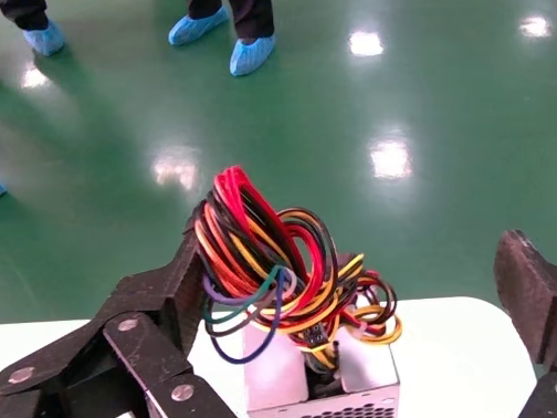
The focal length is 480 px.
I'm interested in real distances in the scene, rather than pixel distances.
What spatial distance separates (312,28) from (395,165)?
2.801 feet

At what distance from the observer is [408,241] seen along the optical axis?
131.6cm

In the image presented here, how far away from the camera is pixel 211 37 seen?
82.45 inches

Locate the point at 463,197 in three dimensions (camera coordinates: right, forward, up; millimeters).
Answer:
(548, 1384, 34)

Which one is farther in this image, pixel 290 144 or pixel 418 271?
pixel 290 144

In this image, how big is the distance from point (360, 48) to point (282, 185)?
760 millimetres

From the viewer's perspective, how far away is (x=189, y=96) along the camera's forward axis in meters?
1.851

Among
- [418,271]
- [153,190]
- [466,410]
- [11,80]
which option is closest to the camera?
[466,410]

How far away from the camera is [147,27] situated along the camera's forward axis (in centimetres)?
220.3

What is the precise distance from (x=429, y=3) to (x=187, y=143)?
1.217 meters

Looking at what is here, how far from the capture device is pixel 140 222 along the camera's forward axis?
148.1cm

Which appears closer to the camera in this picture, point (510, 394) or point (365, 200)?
point (510, 394)

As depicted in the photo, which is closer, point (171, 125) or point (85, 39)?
point (171, 125)

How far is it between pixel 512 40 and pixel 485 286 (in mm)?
1113

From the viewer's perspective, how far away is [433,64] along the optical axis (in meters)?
1.788

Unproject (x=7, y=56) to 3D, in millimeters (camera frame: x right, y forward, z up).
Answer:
(-1142, 2155, 642)

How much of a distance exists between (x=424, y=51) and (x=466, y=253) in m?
0.936

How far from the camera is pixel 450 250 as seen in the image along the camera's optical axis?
128.1cm

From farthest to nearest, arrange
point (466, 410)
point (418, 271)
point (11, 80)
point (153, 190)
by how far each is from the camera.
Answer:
point (11, 80) → point (153, 190) → point (418, 271) → point (466, 410)

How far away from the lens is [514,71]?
169.9 cm

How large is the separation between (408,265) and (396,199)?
0.232 metres

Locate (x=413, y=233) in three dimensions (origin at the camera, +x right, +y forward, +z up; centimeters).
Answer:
(38.3, 133.1, -7.0)

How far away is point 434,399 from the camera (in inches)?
15.11
